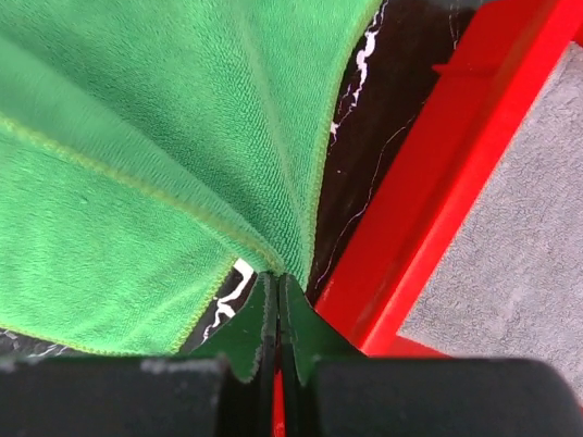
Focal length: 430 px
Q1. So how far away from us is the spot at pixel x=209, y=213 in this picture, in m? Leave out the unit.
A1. 0.179

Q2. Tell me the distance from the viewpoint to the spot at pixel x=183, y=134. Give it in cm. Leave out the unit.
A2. 19.3

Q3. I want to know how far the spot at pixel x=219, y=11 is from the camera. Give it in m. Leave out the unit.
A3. 0.188

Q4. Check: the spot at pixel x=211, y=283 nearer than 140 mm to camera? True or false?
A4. False

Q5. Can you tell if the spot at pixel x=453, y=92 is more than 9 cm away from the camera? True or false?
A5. True

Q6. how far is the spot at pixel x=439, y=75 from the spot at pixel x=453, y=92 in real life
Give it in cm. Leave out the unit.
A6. 3.1

